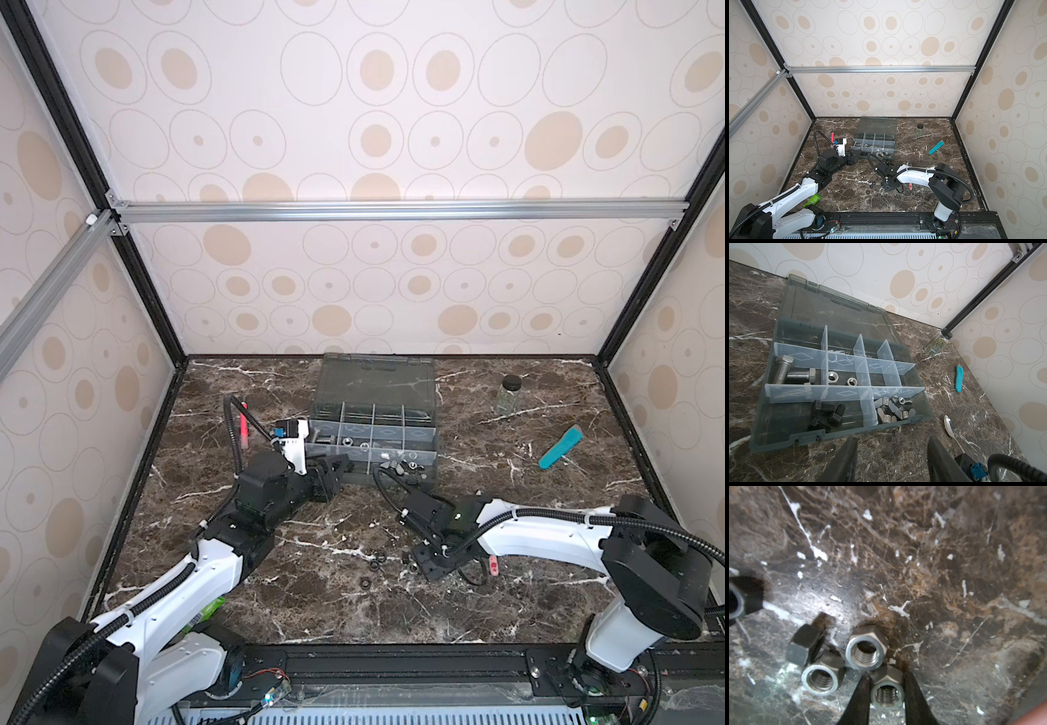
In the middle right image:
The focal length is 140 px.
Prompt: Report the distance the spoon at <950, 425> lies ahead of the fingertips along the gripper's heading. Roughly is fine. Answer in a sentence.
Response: Measured along the approach axis, the fingertips are short of the spoon at <950, 425> by 8 in.

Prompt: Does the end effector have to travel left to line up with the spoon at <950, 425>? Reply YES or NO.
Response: NO

